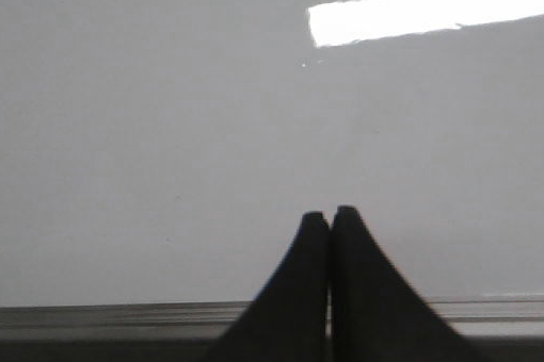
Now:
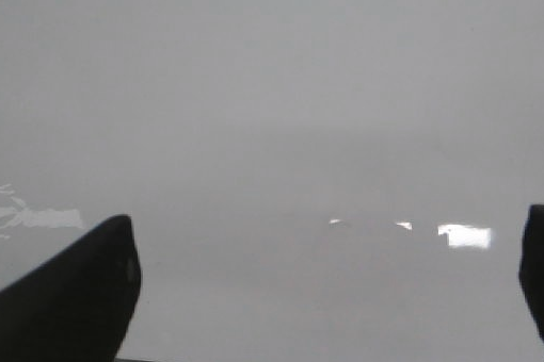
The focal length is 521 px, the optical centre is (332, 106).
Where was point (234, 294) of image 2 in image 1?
[263, 218]
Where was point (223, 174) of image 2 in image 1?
[243, 96]
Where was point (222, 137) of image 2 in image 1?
[240, 61]
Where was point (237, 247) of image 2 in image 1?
[263, 168]
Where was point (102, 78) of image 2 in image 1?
[121, 23]
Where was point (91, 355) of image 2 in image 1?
on the gripper
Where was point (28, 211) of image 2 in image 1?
[51, 161]
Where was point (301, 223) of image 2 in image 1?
[328, 134]
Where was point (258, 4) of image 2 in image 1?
out of view
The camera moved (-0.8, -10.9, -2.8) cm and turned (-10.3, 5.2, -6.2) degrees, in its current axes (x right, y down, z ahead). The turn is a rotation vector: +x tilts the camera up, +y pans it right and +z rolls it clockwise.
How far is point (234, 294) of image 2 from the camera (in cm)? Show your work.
Match in image 1: (263, 218)
Lens distortion: small
Corrected for the turn = (263, 218) rotated by (10.3, -5.2, 6.2) degrees = (209, 113)
Shift in y = 113 - 294 = -181 px
Pixels from centre = 113 - 106 = 7 px
Depth = (focal length * move down - pixels from centre * move ahead) / shift = (521 * (-10.9) - 7 * (-2.8)) / (-181) = (-5678.9 - (-19.6)) / (-181) = -5659.3 / (-181) = 31.3 cm
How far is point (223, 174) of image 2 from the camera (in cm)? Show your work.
Match in image 1: (243, 96)
Lens distortion: small
Corrected for the turn = (243, 96) rotated by (10.3, -5.2, 6.2) degrees = (198, -13)
Shift in y = -13 - 174 = -187 px
Pixels from centre = -13 - 106 = -119 px
Depth = (focal length * move down - pixels from centre * move ahead) / shift = (521 * (-10.9) - (-119) * (-2.8)) / (-187) = (-5678.9 - 333.2) / (-187) = -6012.1 / (-187) = 32.2 cm
